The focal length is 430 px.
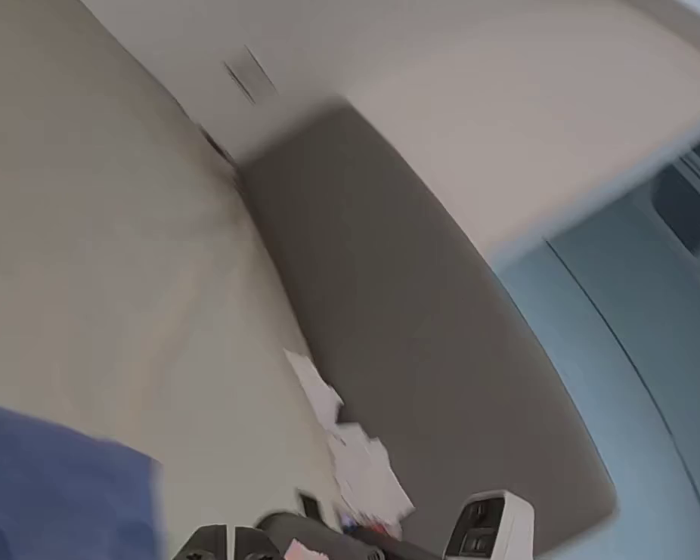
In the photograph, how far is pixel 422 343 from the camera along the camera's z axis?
3.278ft

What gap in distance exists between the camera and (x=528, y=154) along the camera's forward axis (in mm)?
1262

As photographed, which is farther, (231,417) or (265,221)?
(265,221)

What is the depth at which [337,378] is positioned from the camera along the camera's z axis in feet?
3.360

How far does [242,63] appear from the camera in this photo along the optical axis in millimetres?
1314

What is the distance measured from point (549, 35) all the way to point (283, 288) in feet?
4.834

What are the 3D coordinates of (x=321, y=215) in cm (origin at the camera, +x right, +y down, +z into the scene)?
(-8.1, -19.7, 130.5)

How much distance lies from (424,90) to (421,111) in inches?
4.77

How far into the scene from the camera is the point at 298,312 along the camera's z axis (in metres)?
1.158

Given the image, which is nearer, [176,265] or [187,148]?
[176,265]

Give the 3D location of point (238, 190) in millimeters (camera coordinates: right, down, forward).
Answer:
(-385, -328, 1489)

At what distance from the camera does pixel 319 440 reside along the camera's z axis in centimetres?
81.3

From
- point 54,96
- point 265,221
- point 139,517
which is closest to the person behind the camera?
point 139,517

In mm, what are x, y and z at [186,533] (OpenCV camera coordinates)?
(-132, 218, 305)

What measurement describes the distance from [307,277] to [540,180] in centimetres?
74.5

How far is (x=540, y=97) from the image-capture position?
135.9 cm

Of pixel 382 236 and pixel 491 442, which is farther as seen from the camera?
pixel 382 236

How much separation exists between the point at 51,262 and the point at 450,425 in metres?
0.814

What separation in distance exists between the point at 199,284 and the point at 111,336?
0.301 metres

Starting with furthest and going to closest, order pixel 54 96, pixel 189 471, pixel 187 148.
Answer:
pixel 187 148 → pixel 54 96 → pixel 189 471

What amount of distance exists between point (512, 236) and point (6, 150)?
1134mm

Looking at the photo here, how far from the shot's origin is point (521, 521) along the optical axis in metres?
0.212

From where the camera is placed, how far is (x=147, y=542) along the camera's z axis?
0.255 metres
